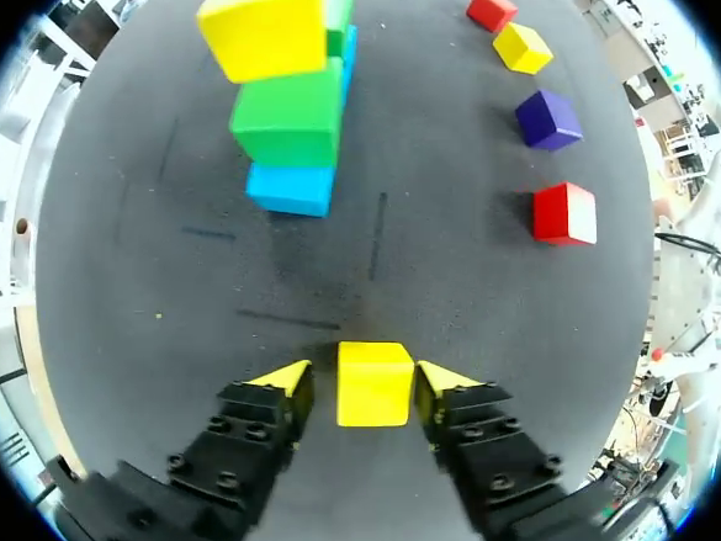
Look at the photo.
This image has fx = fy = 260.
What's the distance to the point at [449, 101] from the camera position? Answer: The point at [449, 101] sits about 0.123 meters away.
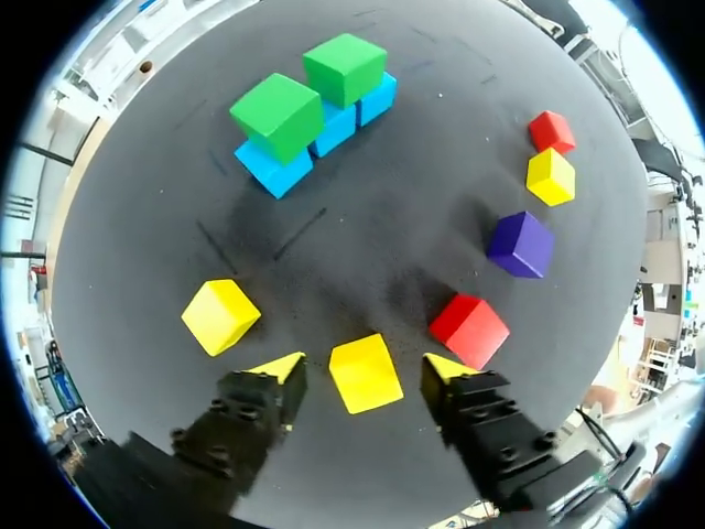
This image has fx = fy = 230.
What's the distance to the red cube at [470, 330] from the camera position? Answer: The red cube at [470, 330] sits about 0.105 meters away.
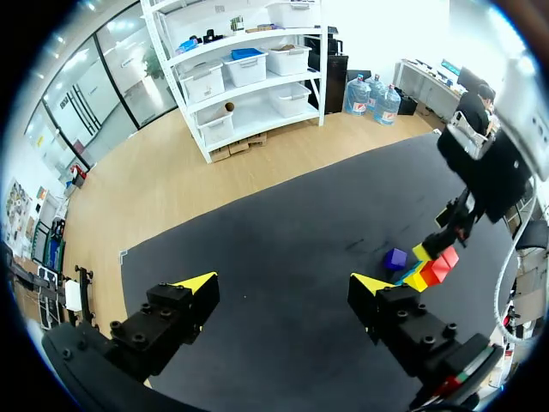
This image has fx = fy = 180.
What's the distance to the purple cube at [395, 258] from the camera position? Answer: The purple cube at [395, 258] sits about 0.261 meters away.
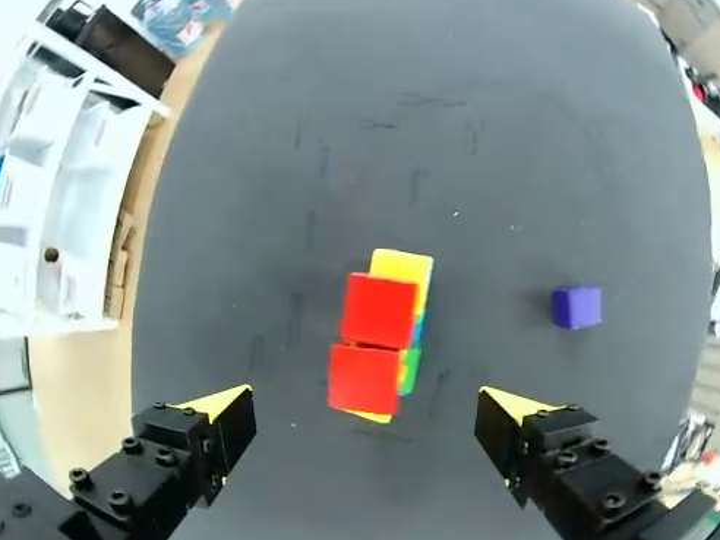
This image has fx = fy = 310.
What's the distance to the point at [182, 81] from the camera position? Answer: The point at [182, 81] sits about 1.186 meters away.
